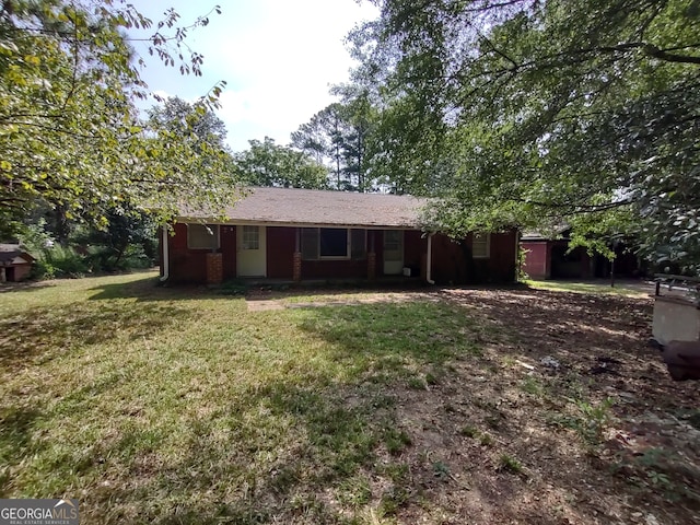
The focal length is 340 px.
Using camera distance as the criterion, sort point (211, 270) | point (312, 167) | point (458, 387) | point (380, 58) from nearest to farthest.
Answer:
point (458, 387) < point (380, 58) < point (211, 270) < point (312, 167)

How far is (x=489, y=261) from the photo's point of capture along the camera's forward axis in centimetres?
1359

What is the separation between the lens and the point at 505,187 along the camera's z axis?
7.46 meters

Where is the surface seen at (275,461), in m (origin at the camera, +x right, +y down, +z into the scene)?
(-0.54, 1.43, 2.42)

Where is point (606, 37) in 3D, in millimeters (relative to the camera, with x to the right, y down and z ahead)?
(3909, -3426, 5117)

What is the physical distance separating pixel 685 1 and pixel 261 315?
8.22 m

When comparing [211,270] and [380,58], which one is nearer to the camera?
[380,58]

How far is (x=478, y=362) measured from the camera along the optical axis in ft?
14.9

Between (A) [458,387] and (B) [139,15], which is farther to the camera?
(A) [458,387]

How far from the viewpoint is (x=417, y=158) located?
284 inches

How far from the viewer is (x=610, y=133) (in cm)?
393

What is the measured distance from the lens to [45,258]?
44.4 ft

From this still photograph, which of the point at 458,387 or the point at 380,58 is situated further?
the point at 380,58

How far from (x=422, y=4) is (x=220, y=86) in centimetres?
369

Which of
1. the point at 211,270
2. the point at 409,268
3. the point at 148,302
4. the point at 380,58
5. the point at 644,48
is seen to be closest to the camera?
the point at 644,48

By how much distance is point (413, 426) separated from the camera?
9.68 feet

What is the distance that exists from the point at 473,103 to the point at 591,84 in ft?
6.22

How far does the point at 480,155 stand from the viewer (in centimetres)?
694

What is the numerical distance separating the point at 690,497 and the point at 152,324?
7005 mm

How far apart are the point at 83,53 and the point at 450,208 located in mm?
8775

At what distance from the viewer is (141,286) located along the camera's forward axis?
10.6 metres

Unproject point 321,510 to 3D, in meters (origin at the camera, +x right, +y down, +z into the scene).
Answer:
(-0.17, 1.48, 2.01)

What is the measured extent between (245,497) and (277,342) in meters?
3.07
